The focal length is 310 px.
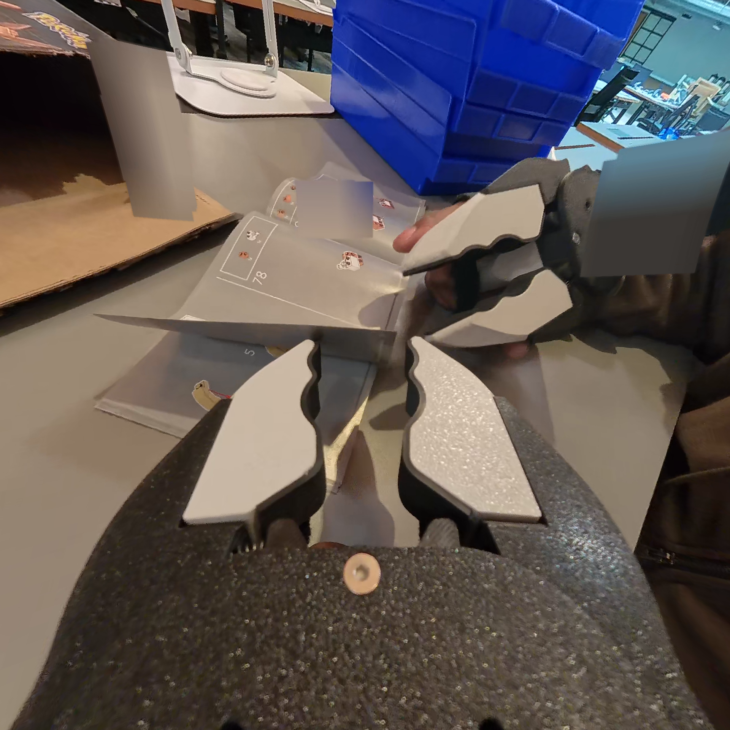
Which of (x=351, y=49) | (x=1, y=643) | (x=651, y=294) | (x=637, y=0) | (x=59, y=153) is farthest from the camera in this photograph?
(x=351, y=49)

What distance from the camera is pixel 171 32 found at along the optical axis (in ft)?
1.219

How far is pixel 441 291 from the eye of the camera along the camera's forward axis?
230 millimetres

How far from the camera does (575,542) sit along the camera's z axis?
0.058 meters

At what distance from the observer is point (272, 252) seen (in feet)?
0.700

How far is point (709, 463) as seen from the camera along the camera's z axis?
21.9 cm

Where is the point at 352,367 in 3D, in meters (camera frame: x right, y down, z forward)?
(-0.008, 0.001, 0.204)

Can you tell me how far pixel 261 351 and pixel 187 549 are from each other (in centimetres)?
14.4

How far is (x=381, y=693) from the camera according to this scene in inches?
1.52

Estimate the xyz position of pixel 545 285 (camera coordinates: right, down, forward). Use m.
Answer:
(0.098, -0.043, 0.166)

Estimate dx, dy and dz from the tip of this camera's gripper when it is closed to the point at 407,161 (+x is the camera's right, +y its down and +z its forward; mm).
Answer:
(54, -247, 243)

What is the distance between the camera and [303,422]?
0.084 m

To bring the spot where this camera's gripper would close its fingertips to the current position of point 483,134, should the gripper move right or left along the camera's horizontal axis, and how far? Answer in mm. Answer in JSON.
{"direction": "right", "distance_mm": 132}

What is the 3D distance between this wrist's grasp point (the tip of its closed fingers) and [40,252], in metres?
0.214

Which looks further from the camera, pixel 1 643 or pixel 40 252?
pixel 40 252

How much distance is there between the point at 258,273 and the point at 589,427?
269mm

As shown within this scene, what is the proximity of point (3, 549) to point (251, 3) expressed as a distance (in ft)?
6.265

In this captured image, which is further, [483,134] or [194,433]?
[483,134]

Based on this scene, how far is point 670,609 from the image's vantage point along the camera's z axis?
0.621 feet

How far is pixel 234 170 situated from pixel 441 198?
252 millimetres

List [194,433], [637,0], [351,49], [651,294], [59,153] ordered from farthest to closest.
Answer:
[351,49] → [637,0] → [651,294] → [59,153] → [194,433]

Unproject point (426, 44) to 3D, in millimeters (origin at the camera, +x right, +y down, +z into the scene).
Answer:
(63, -326, 312)

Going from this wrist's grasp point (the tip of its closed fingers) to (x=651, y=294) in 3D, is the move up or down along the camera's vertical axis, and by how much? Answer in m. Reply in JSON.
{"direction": "up", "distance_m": 0.058}

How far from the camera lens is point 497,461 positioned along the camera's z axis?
0.073 meters

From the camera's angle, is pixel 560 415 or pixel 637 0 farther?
pixel 637 0

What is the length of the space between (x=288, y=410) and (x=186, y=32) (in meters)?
2.199
